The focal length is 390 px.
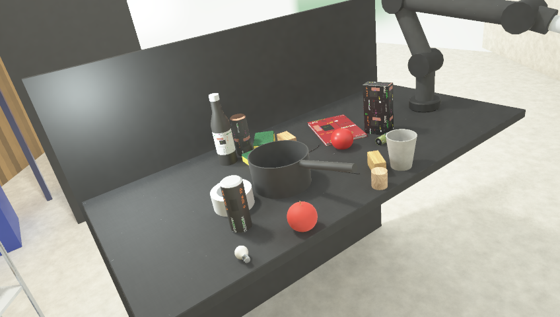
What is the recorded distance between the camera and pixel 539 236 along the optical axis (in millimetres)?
1959

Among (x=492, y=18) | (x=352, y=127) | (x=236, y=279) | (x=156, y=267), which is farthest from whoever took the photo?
(x=352, y=127)

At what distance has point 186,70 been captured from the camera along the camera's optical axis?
1.279 meters

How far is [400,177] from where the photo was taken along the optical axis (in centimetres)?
103.7

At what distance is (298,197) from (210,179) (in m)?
0.309

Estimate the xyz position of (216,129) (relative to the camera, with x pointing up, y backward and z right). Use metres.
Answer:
(0.091, -1.193, -0.195)

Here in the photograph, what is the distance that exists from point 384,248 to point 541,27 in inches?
51.67

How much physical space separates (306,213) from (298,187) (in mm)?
177

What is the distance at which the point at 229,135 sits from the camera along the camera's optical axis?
1216 millimetres

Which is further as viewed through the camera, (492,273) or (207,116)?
(492,273)

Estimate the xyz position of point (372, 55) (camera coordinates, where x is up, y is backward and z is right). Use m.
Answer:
(0.470, -1.755, 0.419)

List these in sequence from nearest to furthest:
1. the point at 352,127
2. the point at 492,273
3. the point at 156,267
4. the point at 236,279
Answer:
the point at 236,279 < the point at 156,267 < the point at 352,127 < the point at 492,273

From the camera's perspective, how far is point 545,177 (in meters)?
2.402

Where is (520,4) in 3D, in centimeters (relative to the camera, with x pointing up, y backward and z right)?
(41.1, -103.2, 64.4)

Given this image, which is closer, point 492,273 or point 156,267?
point 156,267

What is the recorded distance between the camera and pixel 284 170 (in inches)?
38.95

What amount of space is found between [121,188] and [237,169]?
14.49 inches

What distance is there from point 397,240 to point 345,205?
4.133 feet

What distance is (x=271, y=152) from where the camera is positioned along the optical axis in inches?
45.10

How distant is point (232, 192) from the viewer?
34.02 inches

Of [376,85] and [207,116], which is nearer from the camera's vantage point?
[376,85]

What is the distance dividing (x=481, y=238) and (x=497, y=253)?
0.389 feet

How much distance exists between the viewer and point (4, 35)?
215.1 centimetres
